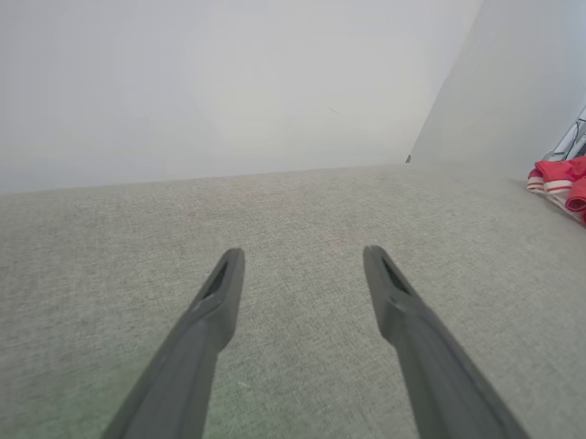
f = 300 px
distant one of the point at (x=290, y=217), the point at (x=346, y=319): point at (x=290, y=217)
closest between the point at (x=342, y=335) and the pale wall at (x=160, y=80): point at (x=342, y=335)
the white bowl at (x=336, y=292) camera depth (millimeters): Not visible.
